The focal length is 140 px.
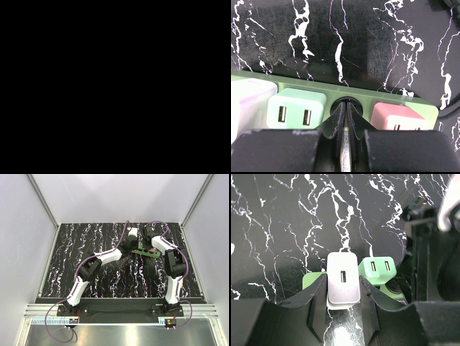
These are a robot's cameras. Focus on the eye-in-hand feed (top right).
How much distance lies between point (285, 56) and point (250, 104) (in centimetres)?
8.0

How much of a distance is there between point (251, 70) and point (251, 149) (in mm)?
172

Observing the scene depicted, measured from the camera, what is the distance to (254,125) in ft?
0.363

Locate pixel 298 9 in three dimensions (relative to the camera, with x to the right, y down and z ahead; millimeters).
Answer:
(-53, -85, 152)

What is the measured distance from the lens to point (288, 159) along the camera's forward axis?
3.2 centimetres

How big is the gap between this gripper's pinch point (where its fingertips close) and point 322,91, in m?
0.029

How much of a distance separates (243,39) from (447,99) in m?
0.271

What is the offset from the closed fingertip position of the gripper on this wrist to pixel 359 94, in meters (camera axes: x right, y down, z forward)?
(0.016, -0.012, 0.004)

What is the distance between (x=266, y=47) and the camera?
0.533ft

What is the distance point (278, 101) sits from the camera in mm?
107

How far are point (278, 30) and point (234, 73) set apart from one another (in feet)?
0.227

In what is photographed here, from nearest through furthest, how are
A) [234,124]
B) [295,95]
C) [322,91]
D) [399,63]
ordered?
[234,124], [295,95], [322,91], [399,63]

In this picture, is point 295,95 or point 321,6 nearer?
point 295,95

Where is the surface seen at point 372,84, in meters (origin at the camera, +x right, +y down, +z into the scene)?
(0.033, -0.004, 0.182)

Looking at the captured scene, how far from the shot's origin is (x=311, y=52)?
0.167 m

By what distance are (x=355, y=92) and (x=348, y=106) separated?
1.04 inches

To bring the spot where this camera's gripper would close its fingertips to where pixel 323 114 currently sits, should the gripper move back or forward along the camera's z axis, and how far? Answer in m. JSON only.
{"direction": "back", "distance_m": 0.031}

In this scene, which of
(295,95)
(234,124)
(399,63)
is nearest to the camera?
(234,124)

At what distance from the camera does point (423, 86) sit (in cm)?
18.7

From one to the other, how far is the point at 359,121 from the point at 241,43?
0.537 ft

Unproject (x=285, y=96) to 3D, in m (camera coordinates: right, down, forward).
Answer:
(-0.049, 0.007, 0.112)

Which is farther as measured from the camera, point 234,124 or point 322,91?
point 322,91

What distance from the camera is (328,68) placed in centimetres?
17.4

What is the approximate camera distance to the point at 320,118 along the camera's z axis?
0.366 ft

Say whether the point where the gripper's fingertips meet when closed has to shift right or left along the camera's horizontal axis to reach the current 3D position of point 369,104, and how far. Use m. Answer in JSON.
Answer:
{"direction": "right", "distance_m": 0.027}

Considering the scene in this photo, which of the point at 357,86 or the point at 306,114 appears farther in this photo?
the point at 357,86

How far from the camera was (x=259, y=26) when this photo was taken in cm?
15.5
